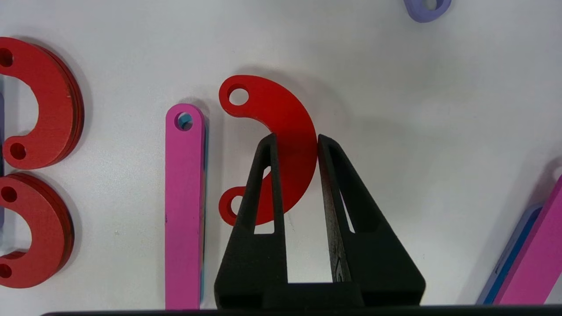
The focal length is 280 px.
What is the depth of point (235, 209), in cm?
16.1
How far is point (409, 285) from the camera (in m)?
0.065
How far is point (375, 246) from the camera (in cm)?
7.5
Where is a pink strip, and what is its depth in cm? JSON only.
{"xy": [185, 210], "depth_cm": 15.5}
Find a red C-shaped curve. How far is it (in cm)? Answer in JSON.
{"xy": [281, 114], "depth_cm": 13.5}
